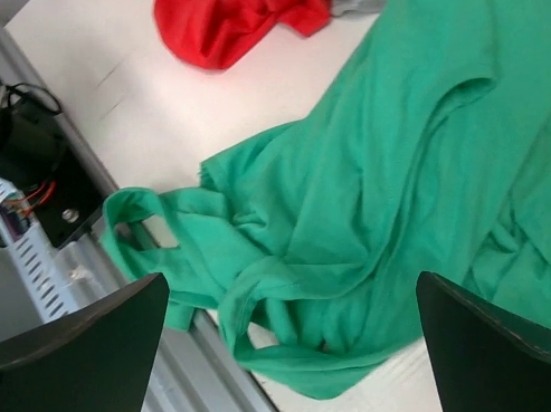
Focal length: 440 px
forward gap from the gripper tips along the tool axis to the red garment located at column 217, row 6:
32 cm
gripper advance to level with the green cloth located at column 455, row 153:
14 cm
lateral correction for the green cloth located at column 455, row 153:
Right: 10 cm
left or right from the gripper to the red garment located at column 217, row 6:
Left
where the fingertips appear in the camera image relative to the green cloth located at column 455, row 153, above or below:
Below
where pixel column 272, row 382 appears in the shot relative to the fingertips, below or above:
Below
